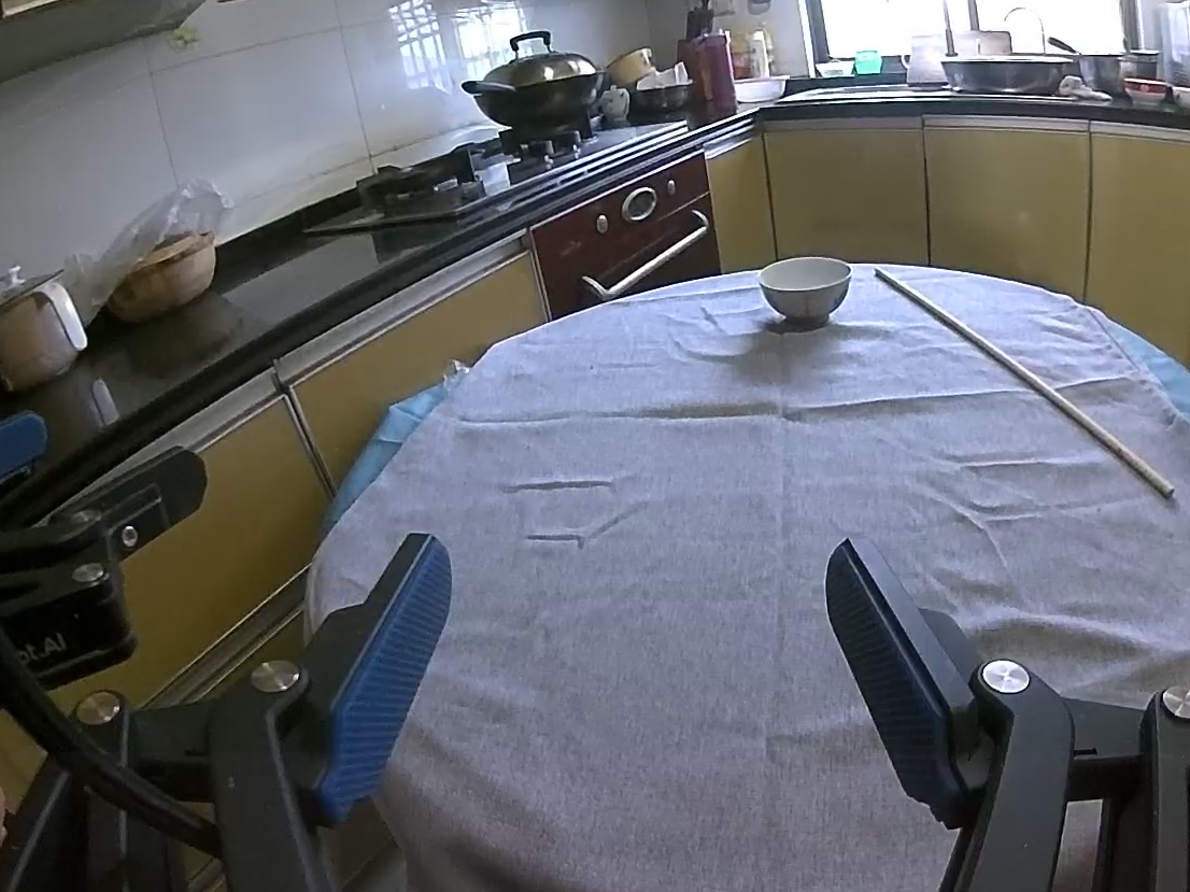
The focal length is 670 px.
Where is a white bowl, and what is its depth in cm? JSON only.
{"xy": [803, 288], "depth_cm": 72.9}
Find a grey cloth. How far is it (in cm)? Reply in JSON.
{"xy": [731, 491], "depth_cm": 52.0}
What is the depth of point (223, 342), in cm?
59.5
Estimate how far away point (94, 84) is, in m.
0.742
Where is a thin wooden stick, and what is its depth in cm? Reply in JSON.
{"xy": [1030, 379], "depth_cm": 56.4}
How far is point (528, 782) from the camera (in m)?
0.313
